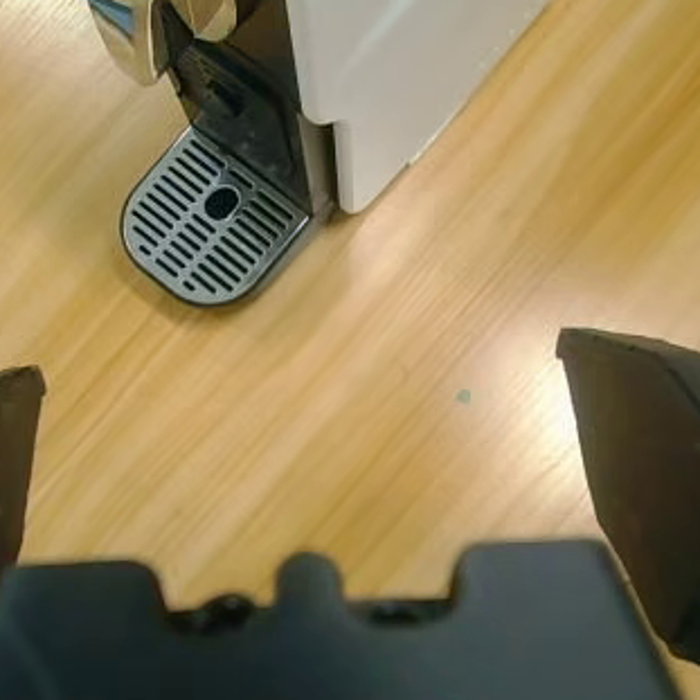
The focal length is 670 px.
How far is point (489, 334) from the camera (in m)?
0.346
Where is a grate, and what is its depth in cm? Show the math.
Position in the image: (208, 226)
Endpoints: (146, 178), (269, 276)
Size in pixels = sqrt((269 - 146)^2 + (276 - 178)^2) = 157 px
Real size: about 8.5 cm
Depth = focal length * real size / size in pixels = 670 * 8.5 / 157 = 36.3 cm
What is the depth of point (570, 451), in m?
0.334
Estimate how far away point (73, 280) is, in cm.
37.0
